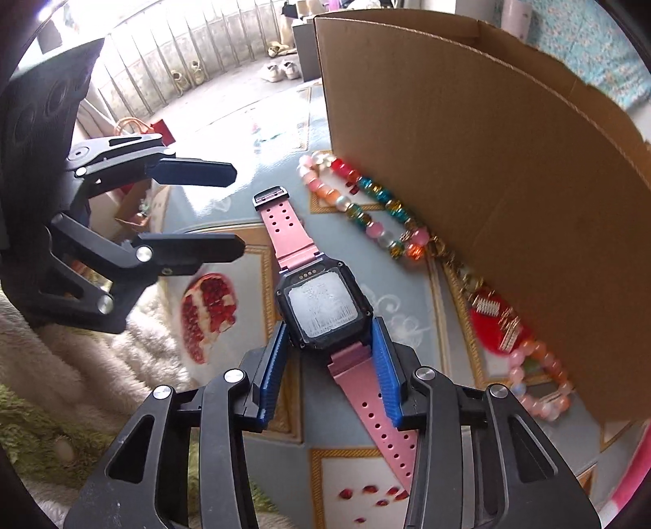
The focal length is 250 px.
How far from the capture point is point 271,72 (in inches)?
44.61

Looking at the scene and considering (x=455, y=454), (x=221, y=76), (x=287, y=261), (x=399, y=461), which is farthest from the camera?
(x=221, y=76)

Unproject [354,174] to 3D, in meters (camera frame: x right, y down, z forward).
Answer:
(0.015, -0.062, 0.158)

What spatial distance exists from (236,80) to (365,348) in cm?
194.0

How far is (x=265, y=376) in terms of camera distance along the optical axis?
7.9cm

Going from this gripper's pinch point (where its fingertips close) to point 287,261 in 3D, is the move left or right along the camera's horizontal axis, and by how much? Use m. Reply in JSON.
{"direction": "left", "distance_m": 0.025}

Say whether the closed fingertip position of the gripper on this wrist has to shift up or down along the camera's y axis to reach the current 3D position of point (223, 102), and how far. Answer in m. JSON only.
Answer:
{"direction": "up", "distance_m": 1.020}

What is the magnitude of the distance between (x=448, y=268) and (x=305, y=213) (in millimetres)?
95

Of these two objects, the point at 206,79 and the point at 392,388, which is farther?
the point at 206,79

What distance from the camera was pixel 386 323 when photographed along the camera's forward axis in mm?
126

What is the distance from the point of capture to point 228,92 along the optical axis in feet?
3.985

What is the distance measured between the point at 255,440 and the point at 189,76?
2403mm

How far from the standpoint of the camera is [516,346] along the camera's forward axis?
11.2cm

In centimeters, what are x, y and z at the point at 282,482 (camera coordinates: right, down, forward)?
(-2.6, 11.3, 9.5)

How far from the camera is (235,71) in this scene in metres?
1.448

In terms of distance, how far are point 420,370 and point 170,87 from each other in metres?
2.448

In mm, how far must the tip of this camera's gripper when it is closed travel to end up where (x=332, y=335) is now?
15

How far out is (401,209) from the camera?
14.4 cm

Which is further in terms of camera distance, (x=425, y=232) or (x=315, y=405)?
(x=425, y=232)

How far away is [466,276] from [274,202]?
12.7cm

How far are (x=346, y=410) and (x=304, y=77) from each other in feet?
5.001

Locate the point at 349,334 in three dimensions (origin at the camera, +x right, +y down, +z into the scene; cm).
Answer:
(0.8, 3.1, 11.5)

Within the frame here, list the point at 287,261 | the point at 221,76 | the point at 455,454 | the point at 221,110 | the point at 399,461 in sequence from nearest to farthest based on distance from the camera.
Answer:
the point at 455,454 < the point at 399,461 < the point at 287,261 < the point at 221,110 < the point at 221,76

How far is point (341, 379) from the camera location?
11.6 cm

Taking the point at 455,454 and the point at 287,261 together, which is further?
the point at 287,261

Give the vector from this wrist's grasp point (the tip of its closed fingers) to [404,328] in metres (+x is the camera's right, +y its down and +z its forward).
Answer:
(0.036, -0.006, -0.005)

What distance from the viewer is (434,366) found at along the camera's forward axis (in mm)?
113
